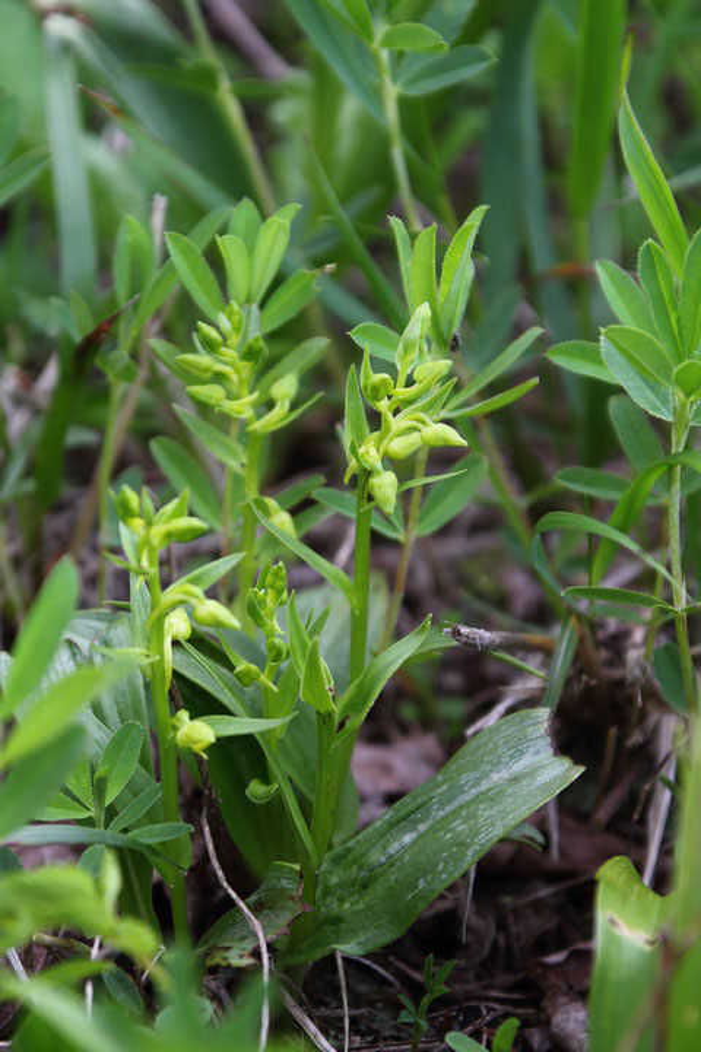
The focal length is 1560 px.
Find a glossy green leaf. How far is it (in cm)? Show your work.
Position in the image: (430, 835)
Endpoints: (289, 963), (546, 735)
Span in the image = sqrt((546 - 289)**2 + (963 - 735)**2) = 344 px
Real span ~ 10.3 cm
Distance = focal length * real span / span in the image = 1560 * 10.3 / 344 = 46.7 cm
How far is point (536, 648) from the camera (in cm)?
58.8
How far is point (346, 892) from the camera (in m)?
0.48
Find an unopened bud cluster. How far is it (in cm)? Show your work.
Position in the image: (405, 409)
Endpoints: (378, 504), (427, 303)
Span in the image = sqrt((427 - 378)**2 + (504 - 303)**2) = 207 px
Real span ~ 6.1 cm
Distance = focal length * real span / span in the image = 1560 * 6.1 / 207 = 46.0 cm
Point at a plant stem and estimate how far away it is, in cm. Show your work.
Position in the image: (167, 754)
Endpoints: (152, 555), (181, 941)
Span in the image = sqrt((181 - 152)**2 + (941 - 555)**2) = 387 px
Real span ~ 11.3 cm
Distance = focal length * real span / span in the image = 1560 * 11.3 / 387 = 45.6 cm
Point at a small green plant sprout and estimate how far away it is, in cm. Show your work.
Position in the image: (162, 636)
Endpoints: (145, 491), (184, 938)
Span in the image = sqrt((184 - 145)**2 + (938 - 491)**2) = 449 px
Real span ~ 12.5 cm
Distance = focal length * real span / span in the image = 1560 * 12.5 / 449 = 43.4 cm
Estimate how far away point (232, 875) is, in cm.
51.7
